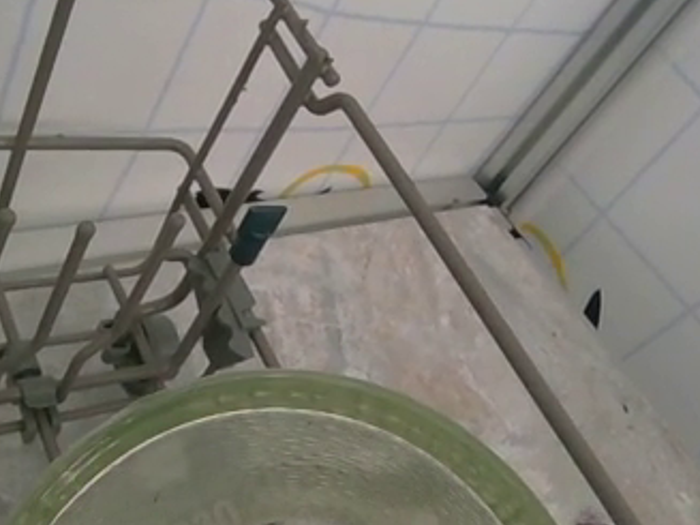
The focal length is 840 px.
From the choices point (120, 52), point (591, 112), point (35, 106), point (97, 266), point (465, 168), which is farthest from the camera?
point (465, 168)

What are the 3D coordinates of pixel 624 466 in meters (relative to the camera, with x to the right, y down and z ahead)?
(0.144, 0.108, 0.455)

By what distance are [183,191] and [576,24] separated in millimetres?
342

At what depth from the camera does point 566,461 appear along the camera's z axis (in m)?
0.435

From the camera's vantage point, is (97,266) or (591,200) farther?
(591,200)

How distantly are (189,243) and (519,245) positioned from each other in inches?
9.16

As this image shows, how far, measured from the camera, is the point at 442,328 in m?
0.456

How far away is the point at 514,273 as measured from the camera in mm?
528

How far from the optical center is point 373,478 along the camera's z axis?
10.0 cm

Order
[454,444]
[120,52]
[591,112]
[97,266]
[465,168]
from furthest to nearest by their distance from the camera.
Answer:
[465,168]
[591,112]
[97,266]
[120,52]
[454,444]

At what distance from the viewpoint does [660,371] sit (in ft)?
1.901

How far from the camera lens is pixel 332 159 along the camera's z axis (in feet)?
1.649

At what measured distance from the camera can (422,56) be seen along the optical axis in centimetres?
47.0

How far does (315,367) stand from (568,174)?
0.975 feet

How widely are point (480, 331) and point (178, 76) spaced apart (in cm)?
21.7

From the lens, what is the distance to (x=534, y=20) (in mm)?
507

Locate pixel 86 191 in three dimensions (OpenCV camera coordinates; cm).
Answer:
(-12.6, -3.4, 39.3)

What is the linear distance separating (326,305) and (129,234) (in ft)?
0.341

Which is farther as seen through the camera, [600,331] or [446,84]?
[600,331]

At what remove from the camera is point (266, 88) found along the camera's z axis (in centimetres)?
41.5

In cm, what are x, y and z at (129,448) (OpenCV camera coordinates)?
(-2.4, 2.0, 9.0)

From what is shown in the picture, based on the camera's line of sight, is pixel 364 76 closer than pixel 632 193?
Yes

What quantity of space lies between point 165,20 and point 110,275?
0.110m
